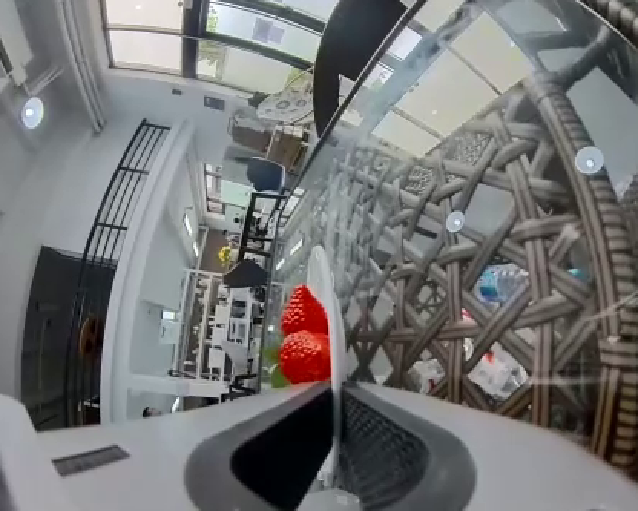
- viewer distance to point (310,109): 127.2 cm.
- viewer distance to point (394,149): 17.3 cm.
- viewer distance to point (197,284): 417.2 cm.
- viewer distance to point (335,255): 23.6 cm.
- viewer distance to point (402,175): 15.9 cm.
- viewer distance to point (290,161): 361.7 cm.
